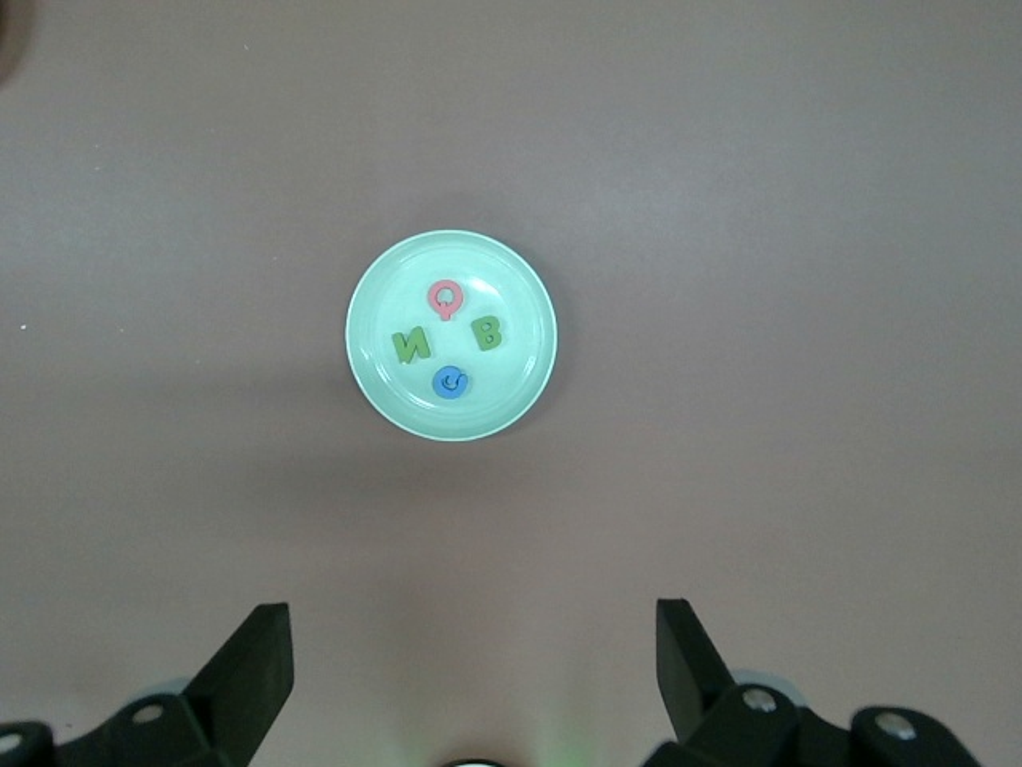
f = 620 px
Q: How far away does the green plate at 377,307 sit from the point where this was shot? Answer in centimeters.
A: 59.2
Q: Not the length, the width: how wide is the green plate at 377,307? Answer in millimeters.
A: 199
